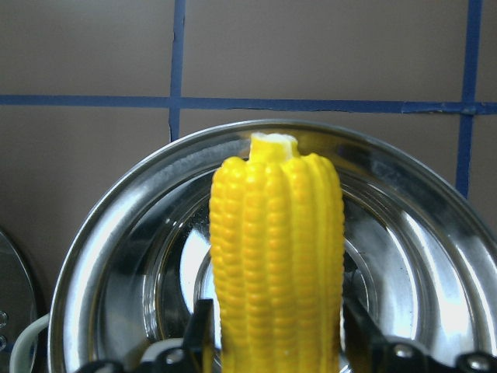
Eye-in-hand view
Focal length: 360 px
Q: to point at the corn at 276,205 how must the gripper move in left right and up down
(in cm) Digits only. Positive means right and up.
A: (-0.2, 5.3)
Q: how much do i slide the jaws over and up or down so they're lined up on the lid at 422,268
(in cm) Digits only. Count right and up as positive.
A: (8.6, 0.7)
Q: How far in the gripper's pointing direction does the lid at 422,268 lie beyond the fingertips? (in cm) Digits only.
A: 4.8
